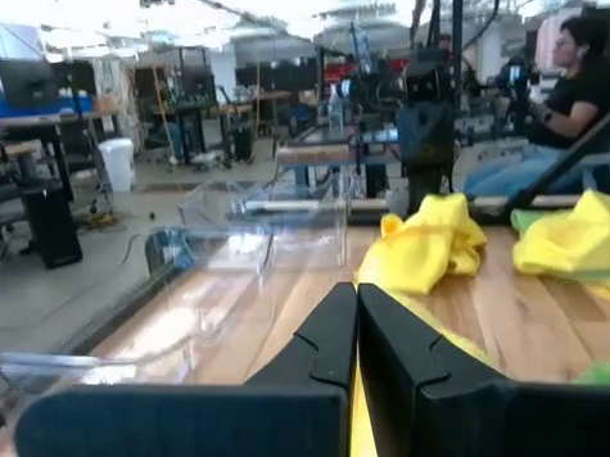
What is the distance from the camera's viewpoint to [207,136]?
5.34m

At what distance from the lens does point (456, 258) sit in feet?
1.78

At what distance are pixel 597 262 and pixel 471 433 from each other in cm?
53.0

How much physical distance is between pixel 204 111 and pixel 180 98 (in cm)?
32.4

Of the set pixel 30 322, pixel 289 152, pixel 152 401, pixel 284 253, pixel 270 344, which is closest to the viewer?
pixel 152 401

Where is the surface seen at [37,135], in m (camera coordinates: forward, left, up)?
(3.975, 2.502, 0.873)

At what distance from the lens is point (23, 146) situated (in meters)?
3.50

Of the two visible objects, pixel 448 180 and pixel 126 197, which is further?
pixel 126 197

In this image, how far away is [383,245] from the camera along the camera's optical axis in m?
0.54

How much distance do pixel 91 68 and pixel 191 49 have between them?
1.13 m

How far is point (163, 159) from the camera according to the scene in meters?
5.59

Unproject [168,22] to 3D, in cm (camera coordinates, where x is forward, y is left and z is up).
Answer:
(474.8, 153.4, 232.7)

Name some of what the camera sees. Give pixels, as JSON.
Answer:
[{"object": "seated person", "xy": [565, 93]}]

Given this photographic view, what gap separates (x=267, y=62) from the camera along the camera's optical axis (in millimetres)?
4779

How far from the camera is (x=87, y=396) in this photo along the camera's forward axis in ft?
0.12

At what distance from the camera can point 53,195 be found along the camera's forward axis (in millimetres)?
3246

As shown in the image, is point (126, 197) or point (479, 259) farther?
point (126, 197)

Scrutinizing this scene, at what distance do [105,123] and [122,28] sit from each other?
44.71 inches
